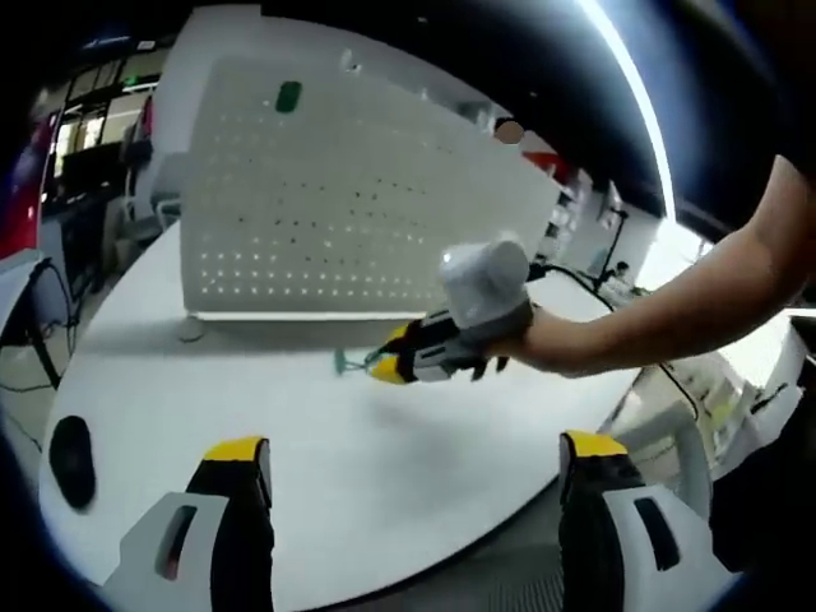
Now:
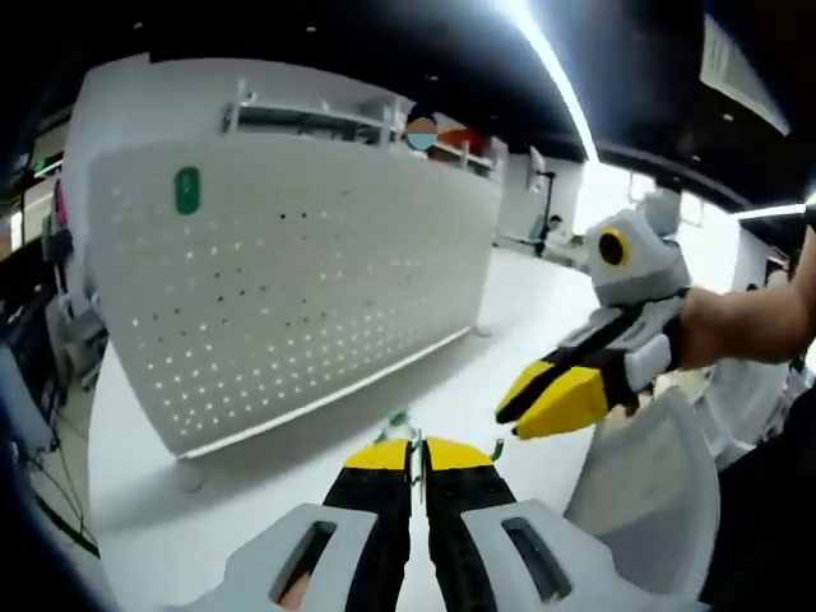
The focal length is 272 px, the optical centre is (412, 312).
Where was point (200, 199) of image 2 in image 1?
[296, 105]
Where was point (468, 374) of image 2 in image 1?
hidden
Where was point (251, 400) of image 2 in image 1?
[275, 286]
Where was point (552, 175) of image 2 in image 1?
[625, 215]
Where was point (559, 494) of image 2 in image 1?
[530, 480]
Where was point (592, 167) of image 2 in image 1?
[668, 226]
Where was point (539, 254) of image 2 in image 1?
[595, 291]
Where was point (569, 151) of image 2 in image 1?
[649, 202]
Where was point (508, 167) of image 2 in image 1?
[588, 202]
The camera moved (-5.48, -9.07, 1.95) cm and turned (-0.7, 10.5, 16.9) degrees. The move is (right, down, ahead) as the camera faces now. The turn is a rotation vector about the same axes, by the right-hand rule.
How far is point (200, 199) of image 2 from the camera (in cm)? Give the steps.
In image 1: (296, 105)
Lens distortion: too large to triangulate
Depth by eye ~ 17.8 cm
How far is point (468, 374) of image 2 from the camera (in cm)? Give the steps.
In image 1: hidden, so can't triangulate
Depth by eye ~ 51.3 cm
